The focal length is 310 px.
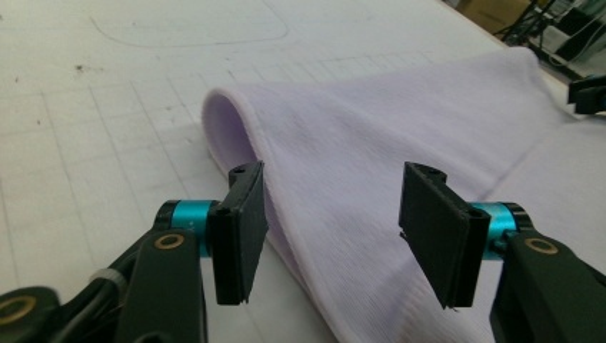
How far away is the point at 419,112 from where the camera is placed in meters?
0.219

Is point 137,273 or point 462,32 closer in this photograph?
point 137,273

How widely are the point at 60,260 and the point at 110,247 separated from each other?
15 millimetres

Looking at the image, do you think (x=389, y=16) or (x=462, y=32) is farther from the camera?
(x=462, y=32)

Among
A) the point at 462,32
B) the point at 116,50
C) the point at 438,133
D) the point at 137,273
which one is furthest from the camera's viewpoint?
the point at 462,32

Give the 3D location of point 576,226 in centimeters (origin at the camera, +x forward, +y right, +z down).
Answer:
(20.1, 17.9, 3.6)

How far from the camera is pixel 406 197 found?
0.316 ft

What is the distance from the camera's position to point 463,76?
0.898 feet

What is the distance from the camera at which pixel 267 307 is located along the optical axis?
11.7 cm

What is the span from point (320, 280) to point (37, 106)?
0.150m

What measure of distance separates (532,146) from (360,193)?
0.184 metres

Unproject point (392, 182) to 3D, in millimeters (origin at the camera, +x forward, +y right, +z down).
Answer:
(166, 47, 6)

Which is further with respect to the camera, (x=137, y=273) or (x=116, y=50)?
(x=116, y=50)

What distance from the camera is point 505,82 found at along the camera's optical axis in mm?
301

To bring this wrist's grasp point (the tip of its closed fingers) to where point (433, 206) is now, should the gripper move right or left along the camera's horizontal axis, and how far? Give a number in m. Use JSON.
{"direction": "right", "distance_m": 0.025}

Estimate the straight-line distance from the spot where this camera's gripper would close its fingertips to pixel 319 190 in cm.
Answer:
2.2

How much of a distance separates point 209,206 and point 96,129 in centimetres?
10.2

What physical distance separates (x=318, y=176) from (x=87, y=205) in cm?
9.4

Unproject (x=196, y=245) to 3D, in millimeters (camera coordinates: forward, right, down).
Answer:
(68, -23, 16)

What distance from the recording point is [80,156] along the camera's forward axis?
0.132 metres

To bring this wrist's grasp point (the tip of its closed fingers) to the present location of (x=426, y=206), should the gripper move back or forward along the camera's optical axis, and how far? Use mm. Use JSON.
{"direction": "back", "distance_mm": 28}

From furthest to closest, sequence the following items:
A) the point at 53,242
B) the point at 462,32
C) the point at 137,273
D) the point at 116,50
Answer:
the point at 462,32 > the point at 116,50 > the point at 53,242 > the point at 137,273

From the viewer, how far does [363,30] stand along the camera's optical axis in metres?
0.313

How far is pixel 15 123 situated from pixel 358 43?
255 mm

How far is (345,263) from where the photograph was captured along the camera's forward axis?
0.114 m

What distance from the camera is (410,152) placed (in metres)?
0.184

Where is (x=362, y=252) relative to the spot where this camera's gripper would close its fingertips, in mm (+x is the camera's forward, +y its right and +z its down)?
(10, 14, 25)
